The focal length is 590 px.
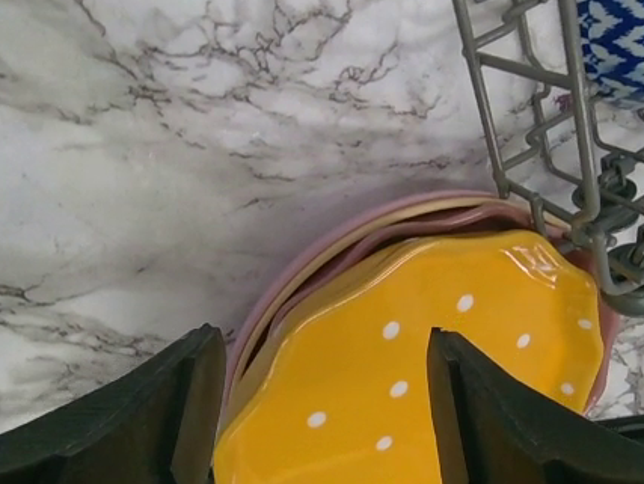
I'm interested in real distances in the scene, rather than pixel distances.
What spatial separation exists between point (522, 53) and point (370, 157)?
85mm

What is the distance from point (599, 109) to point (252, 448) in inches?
9.14

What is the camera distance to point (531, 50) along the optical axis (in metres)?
0.265

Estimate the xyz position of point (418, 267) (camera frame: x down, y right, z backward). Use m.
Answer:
(0.010, 0.036, -0.217)

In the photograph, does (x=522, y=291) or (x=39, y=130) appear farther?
(x=522, y=291)

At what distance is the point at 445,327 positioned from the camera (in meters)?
0.246

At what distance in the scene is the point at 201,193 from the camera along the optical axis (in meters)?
0.240

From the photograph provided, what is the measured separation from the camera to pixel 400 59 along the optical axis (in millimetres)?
246

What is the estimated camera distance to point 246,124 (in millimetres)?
235

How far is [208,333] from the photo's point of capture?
5.31 inches

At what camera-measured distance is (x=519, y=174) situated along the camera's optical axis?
0.294 metres

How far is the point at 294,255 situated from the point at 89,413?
18.0 centimetres

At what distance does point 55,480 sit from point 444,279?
18.3 centimetres

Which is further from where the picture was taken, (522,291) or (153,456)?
(522,291)

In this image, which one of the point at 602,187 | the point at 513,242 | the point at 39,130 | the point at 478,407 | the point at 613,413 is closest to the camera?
the point at 478,407

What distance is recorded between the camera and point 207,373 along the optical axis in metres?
0.129

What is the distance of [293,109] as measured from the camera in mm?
239

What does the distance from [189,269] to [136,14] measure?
10.0cm

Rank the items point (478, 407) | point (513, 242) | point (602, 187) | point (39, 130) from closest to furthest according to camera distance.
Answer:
1. point (478, 407)
2. point (39, 130)
3. point (513, 242)
4. point (602, 187)

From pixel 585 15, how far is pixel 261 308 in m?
0.185

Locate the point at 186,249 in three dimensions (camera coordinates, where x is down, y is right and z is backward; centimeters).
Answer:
(0.3, -5.6, -24.8)

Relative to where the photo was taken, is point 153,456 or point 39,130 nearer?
point 153,456

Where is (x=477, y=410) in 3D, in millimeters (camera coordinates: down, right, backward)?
(27, 25, -92)
